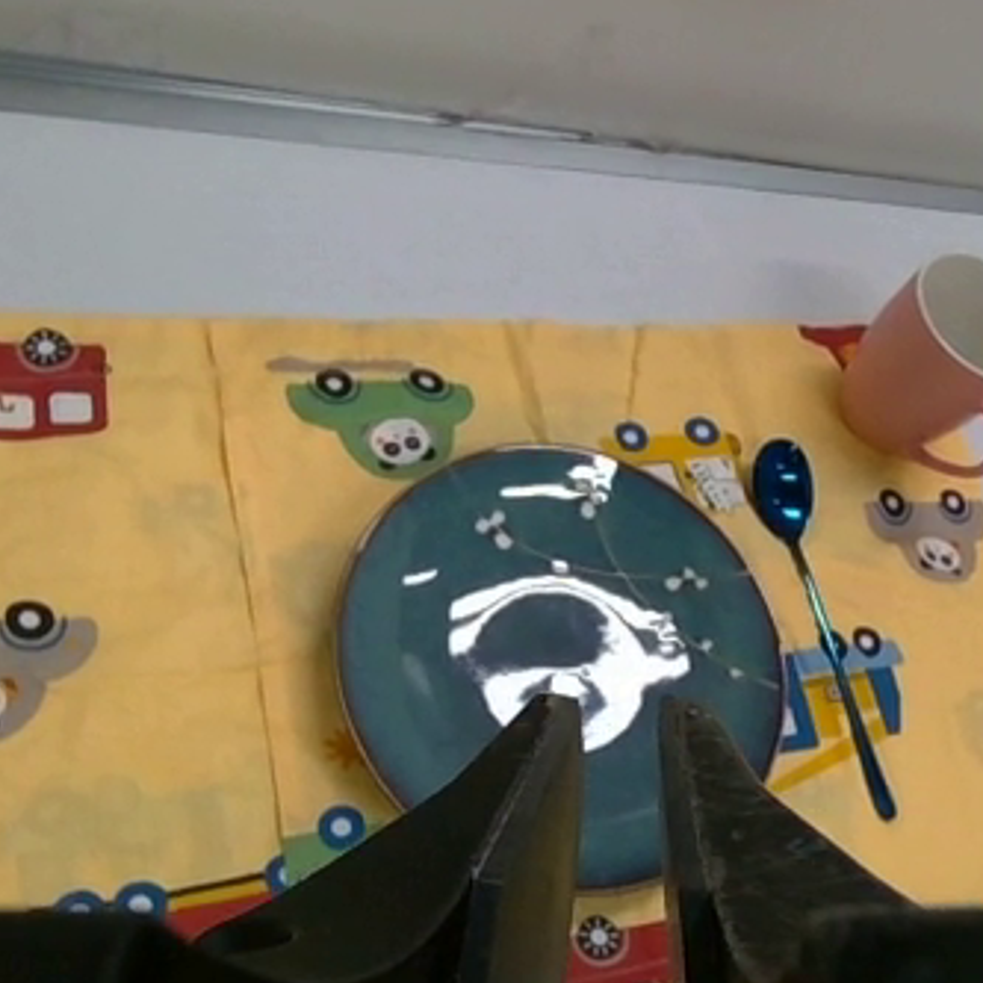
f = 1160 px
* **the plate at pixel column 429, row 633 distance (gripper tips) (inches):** 15
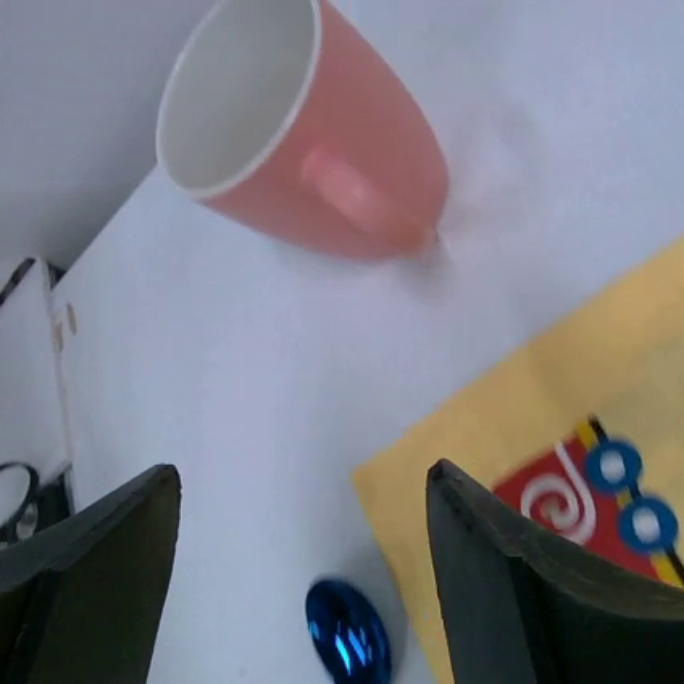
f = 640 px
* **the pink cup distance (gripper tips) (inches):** 4
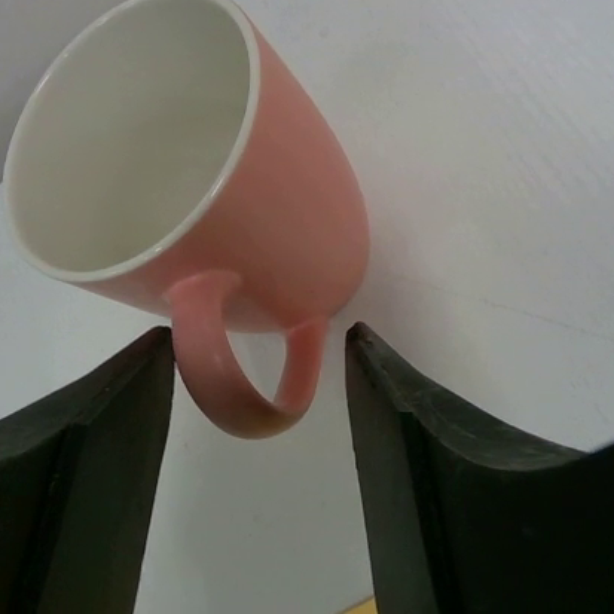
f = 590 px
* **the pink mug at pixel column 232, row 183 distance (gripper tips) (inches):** 2
